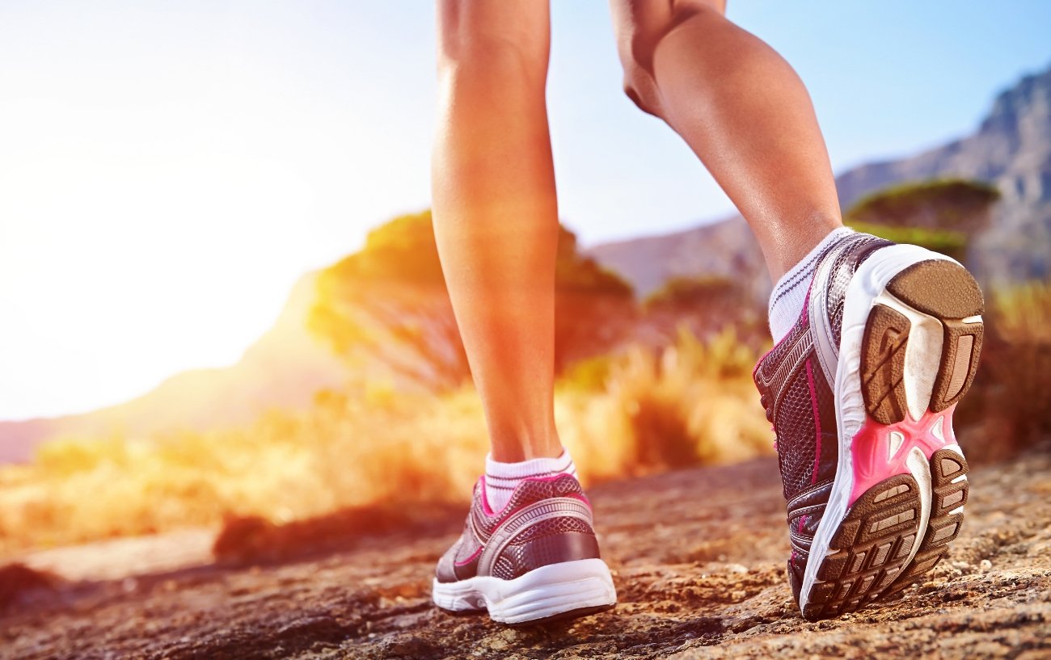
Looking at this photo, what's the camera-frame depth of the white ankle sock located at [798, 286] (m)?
Around 0.776 m
